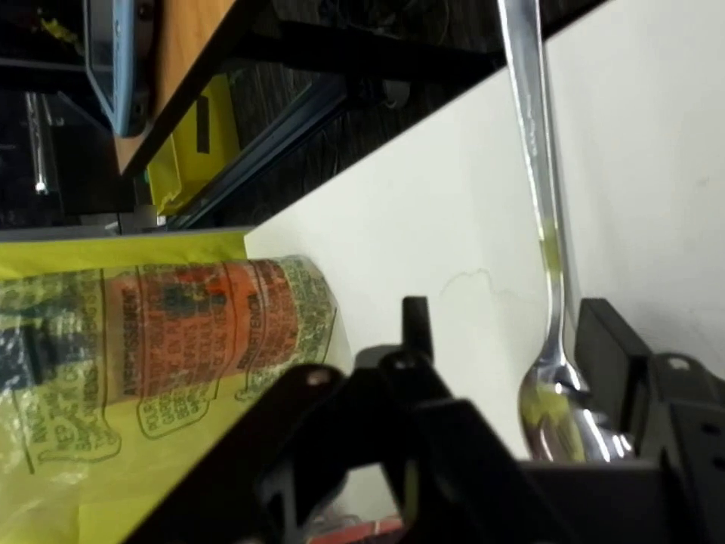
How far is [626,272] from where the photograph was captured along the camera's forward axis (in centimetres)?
17.2

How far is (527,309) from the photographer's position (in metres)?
0.209

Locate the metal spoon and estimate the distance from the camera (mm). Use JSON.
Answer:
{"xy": [543, 158], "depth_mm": 184}

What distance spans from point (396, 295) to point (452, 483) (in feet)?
0.631

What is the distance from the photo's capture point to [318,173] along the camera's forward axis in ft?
5.517

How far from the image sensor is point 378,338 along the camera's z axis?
11.38 inches

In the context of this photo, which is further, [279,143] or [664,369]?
[279,143]

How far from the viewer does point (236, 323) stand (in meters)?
0.276

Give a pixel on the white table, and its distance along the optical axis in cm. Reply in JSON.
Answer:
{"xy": [707, 190], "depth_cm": 14.8}

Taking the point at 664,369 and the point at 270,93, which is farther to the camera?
the point at 270,93

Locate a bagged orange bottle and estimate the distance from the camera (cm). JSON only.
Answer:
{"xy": [209, 326], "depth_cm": 27.0}

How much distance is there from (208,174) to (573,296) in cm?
192.6

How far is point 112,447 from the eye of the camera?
240 mm

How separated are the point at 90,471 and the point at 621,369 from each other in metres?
0.207

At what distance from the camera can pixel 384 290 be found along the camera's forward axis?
0.917ft

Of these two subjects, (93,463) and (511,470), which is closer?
(511,470)

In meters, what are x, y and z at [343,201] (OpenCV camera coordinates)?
(-0.010, -0.037, 0.295)

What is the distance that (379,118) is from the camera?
140.6cm

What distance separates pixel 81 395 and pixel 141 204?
2792 millimetres

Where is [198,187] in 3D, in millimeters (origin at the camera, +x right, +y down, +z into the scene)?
(-562, -293, 1962)
